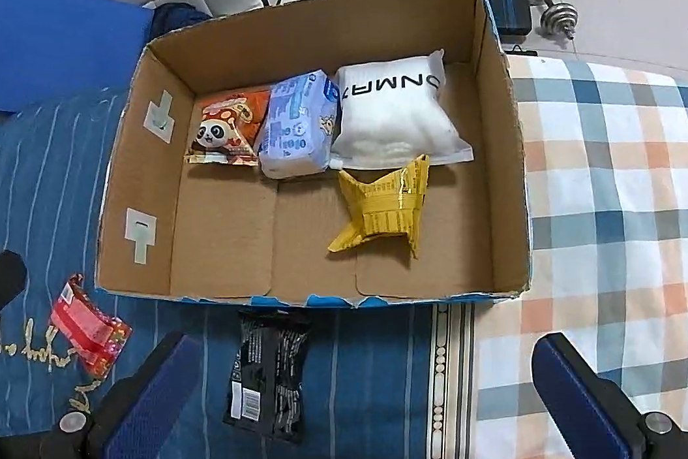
Which vertical line of a 3x3 composition grid lies closer to the panda packet at (227, 131): left or right? left
Cutting away the image from the bottom up, is the gold packet at (383, 208) gone before the blue packet at (303, 105)? yes
Coming at the panda packet at (227, 131) from the same side as the gold packet at (383, 208): is that the left or right in the camera image? right
To tow the cardboard box at (209, 232) toward the nearer side edge of the picture, do you pull it left? yes
